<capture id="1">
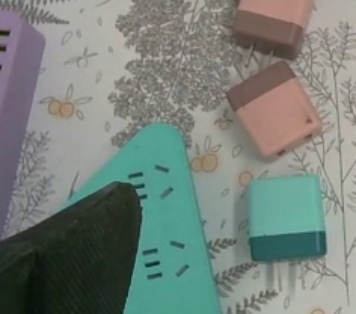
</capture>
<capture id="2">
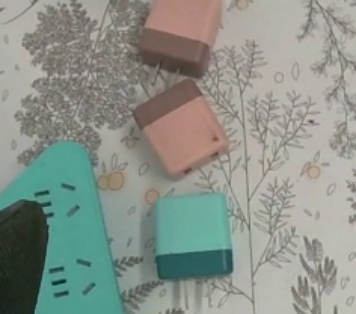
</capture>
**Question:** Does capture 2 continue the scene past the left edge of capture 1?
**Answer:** no

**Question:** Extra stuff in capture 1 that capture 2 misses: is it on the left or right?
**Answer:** left

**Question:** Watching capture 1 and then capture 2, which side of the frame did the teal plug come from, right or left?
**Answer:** right

